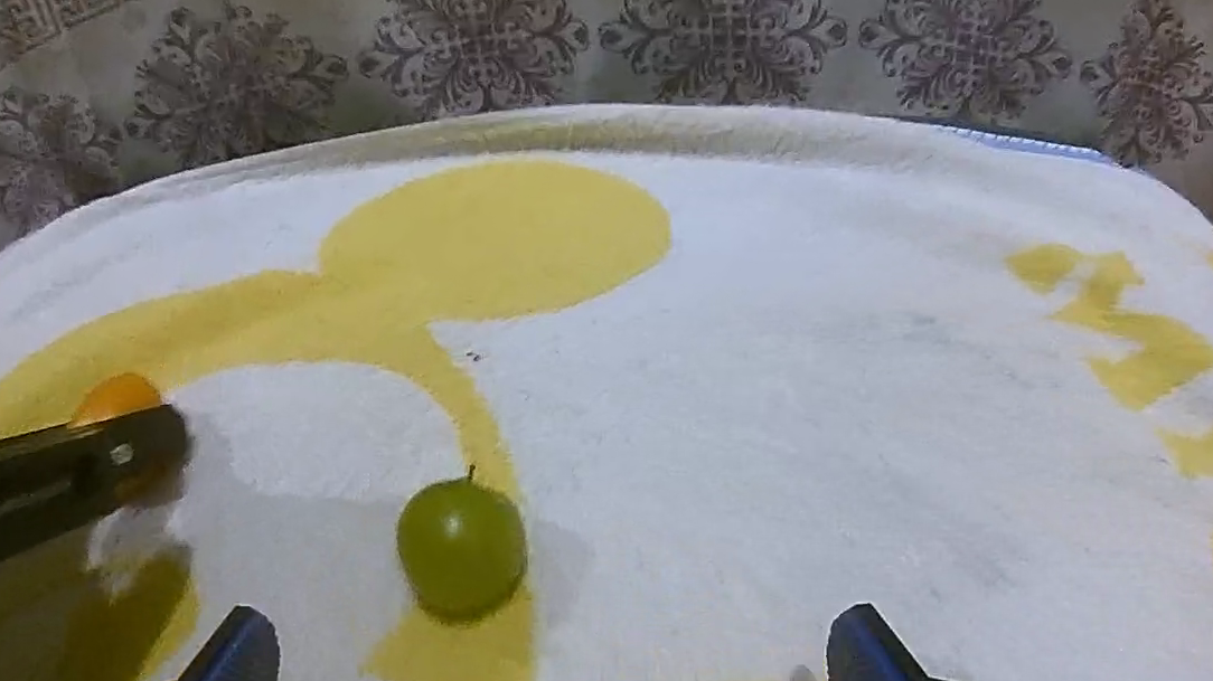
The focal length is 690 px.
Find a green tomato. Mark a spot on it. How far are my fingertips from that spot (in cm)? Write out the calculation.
Where the fingertips would meet: at (552, 610), depth ≈ 12.9 cm
Green tomato: at (463, 549), depth ≈ 14.6 cm
Ahead = object depth - fingertip depth = 14.6 - 12.9 = 1.7 cm
Right of the fingertips ≈ -1.9 cm
Down from the fingertips ≈ -0.9 cm
Total distance = sqrt(ahead^2 + right^2 + down^2) = sqrt(1.7^2 + (-1.9)^2 + (-0.9)^2) = 2.7 cm
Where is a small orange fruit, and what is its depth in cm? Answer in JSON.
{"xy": [121, 393], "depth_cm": 19.2}
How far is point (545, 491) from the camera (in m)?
0.178
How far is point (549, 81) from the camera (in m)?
0.393
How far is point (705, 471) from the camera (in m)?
0.174
